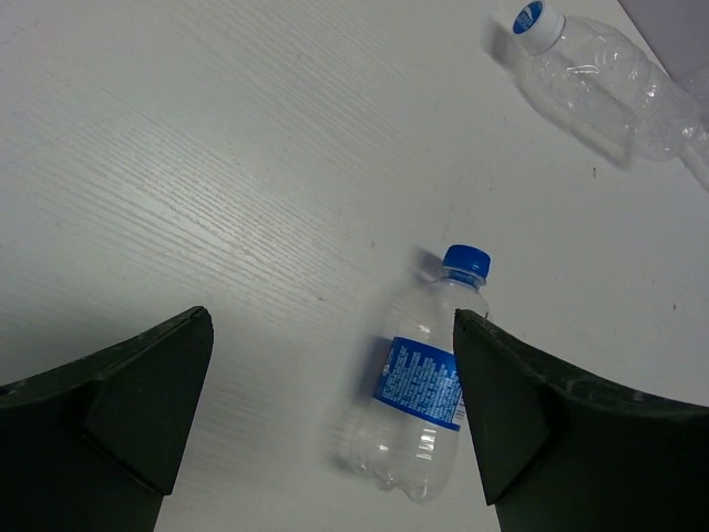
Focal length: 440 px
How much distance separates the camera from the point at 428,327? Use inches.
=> 11 inches
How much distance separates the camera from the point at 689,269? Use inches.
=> 20 inches
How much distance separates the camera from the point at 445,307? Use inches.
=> 11 inches
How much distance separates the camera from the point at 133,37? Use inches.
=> 9 inches
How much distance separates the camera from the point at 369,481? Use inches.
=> 12 inches
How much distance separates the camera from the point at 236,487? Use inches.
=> 10 inches
